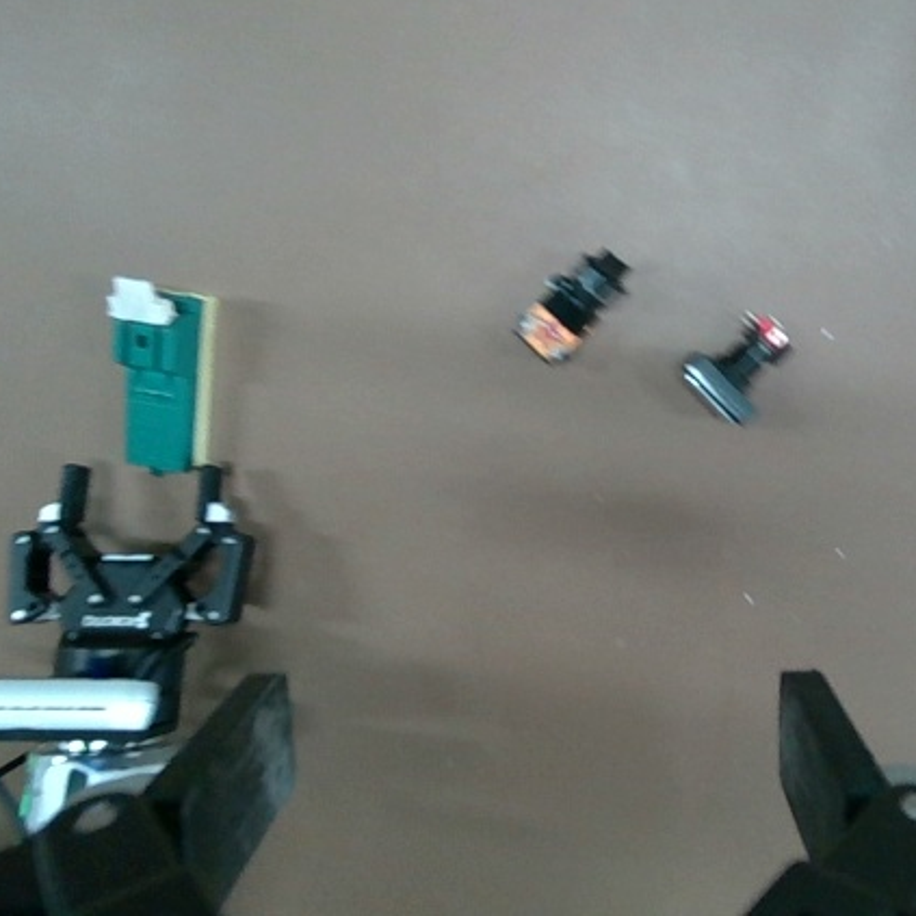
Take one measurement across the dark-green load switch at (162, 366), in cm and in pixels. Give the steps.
True span ≈ 12.5 cm
Opposite edges: (162, 291), (162, 473)
Span in the image = 473 - 291 = 182 px
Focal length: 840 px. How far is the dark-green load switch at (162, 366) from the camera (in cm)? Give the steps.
Distance = focal length · true span / span in the image = 840 · 12.5 / 182 = 57.7 cm
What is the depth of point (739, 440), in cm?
54.8
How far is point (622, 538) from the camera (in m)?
0.569
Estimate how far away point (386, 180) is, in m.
0.544
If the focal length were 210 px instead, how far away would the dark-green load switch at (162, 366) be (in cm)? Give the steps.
Distance = focal length · true span / span in the image = 210 · 12.5 / 182 = 14.4 cm
